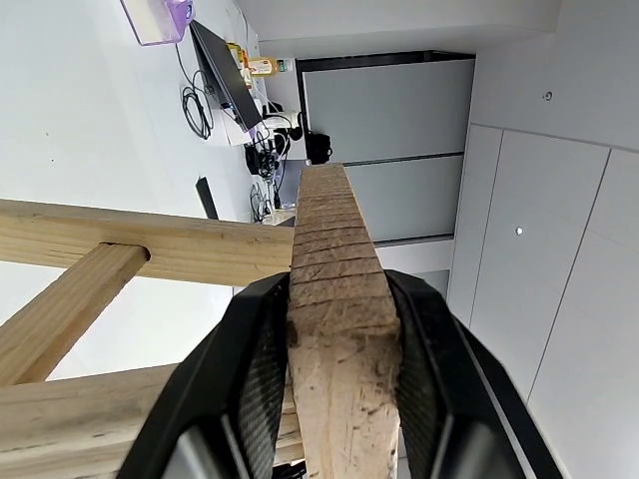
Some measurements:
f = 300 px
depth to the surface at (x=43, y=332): 4.6in
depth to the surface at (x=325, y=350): 2.9in
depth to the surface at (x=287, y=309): 3.3in
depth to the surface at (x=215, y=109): 29.6in
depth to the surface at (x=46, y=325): 4.7in
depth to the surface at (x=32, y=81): 9.4in
